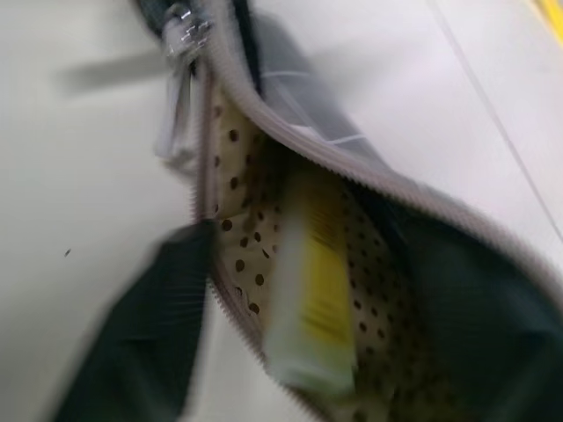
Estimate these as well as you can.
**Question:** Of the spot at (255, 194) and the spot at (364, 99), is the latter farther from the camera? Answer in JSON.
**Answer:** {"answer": true}

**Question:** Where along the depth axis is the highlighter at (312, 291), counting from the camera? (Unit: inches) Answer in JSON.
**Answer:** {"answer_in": 3.5}

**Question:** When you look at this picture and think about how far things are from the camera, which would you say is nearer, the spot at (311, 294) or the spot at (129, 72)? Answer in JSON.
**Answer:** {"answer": "spot at (311, 294)"}

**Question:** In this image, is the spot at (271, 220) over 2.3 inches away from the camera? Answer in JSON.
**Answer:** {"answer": true}

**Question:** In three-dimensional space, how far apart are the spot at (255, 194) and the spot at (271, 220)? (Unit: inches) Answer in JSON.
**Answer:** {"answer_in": 0.4}

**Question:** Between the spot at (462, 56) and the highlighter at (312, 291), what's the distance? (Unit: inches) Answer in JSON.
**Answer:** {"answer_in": 11.1}

